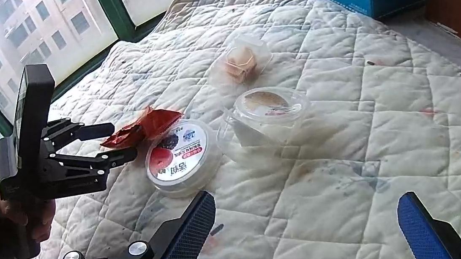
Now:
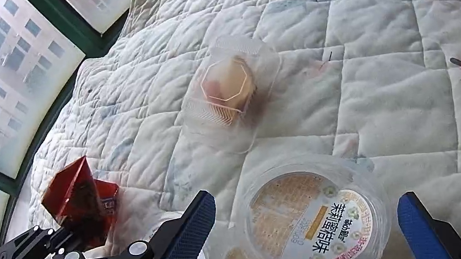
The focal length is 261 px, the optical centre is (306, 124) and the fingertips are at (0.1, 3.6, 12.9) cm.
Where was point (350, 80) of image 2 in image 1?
[308, 68]
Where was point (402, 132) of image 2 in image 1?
[329, 91]
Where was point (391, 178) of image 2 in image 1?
[318, 109]
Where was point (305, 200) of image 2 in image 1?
[271, 104]
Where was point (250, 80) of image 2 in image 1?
[253, 60]
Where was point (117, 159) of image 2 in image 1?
[144, 103]
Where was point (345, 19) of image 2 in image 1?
[313, 40]
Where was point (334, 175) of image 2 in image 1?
[287, 99]
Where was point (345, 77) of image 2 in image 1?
[305, 67]
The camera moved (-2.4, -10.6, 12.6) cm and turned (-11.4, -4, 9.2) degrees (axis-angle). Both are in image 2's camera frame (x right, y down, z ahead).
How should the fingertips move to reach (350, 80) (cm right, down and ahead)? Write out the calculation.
In image 1: (308, 68)
Lens distortion: small
Without the rotation = (308, 68) rotated by (11.4, 4, -9.2) degrees = (313, 9)
Parallax in y = 9 - 80 = -71 px
Pixels from centre = 9 - 124 = -115 px
Depth = (focal length · move down - pixels from centre · move ahead) / parallax = (261 · (-10.6) - (-115) · 12.6) / (-71) = (-2766.6 - (-1449)) / (-71) = -1317.6 / (-71) = 18.6 cm
Right of the camera = (x - centre x) · depth / focal length = (350 - 306) · 18.6 / 261 = 3.1 cm
Down from the camera = (y - centre y) · depth / focal length = (80 - 124) · 18.6 / 261 = -3.1 cm
From the fingertips = (right, down, depth) - fingertips = (3.1, -3.1, 18.6) - (0.1, 3.6, 12.9) = (3.0, -6.7, 5.7) cm
Between the fingers? no
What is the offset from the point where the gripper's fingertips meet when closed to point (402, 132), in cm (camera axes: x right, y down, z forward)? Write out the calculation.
In image 1: (329, 91)
Lens distortion: small
Without the rotation = (329, 91) rotated by (11.4, 4, -9.2) degrees = (339, 31)
Parallax in y = 31 - 132 = -101 px
Pixels from centre = 31 - 124 = -93 px
Depth = (focal length · move down - pixels from centre · move ahead) / parallax = (261 · (-10.6) - (-93) · 12.6) / (-101) = (-2766.6 - (-1171.8)) / (-101) = -1594.8 / (-101) = 15.8 cm
Right of the camera ≈ 6.1 cm
Down from the camera ≈ 0.5 cm
From the fingertips = (right, down, depth) - fingertips = (6.1, 0.5, 15.8) - (0.1, 3.6, 12.9) = (6.0, -3.1, 2.9) cm
Between the fingers? no
